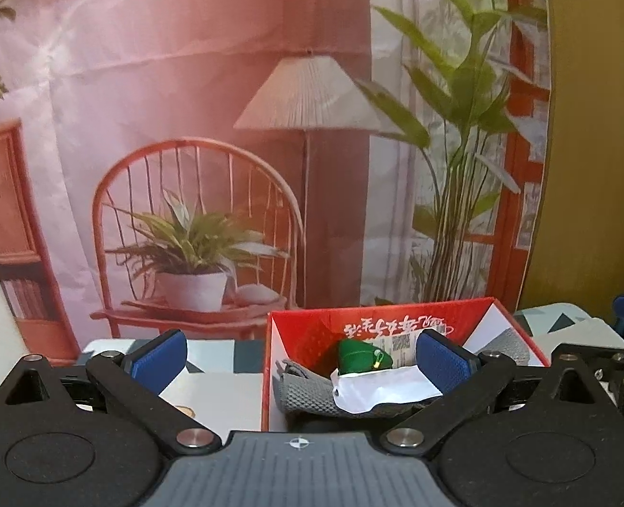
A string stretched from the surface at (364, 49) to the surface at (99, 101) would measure 456 millimeters.
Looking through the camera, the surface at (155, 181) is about 566 millimeters away.
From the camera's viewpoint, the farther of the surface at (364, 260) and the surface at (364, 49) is the surface at (364, 260).
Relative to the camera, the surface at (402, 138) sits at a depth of 576 millimeters.
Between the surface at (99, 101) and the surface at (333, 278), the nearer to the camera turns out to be the surface at (99, 101).
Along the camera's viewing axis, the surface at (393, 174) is 603 millimeters out.
